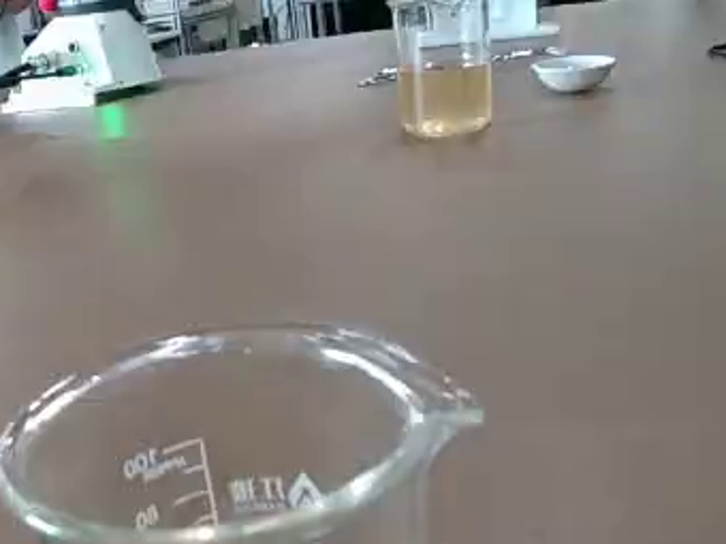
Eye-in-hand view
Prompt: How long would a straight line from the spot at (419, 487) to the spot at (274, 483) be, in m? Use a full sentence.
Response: Taking depth into account, the spot at (419, 487) and the spot at (274, 483) are 0.073 metres apart.

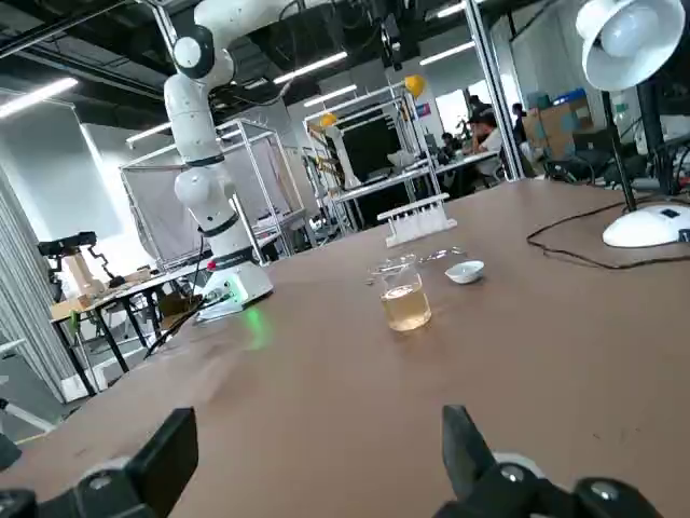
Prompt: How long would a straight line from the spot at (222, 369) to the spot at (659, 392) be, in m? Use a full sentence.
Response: Taking depth into account, the spot at (222, 369) and the spot at (659, 392) are 0.633 metres apart.

